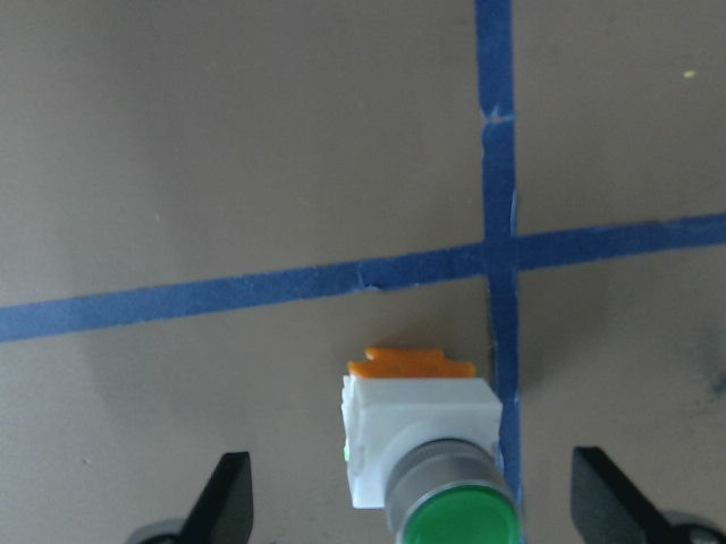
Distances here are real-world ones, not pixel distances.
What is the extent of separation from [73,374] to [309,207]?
0.083 m

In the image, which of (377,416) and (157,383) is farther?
(157,383)

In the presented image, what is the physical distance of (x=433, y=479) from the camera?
10.9 cm

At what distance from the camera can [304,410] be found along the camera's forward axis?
0.163 meters

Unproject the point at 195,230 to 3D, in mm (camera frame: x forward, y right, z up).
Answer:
(143, -47, 10)

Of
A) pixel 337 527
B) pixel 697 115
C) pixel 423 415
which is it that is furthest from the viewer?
pixel 337 527

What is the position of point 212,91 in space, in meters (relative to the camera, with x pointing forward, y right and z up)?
(0.134, -0.040, 0.045)

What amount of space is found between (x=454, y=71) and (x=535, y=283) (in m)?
0.067

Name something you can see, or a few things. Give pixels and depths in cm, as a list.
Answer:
- button (423, 453): 11.9 cm

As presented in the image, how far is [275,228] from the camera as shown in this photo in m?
0.146

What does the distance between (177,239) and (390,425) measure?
0.075 m

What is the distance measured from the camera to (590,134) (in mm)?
150

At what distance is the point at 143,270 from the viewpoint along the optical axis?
14.4 centimetres

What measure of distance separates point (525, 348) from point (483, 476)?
0.066m

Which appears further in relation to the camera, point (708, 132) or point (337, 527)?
point (337, 527)

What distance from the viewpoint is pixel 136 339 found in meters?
0.150

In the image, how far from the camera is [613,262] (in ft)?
0.534

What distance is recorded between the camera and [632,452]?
18.5cm
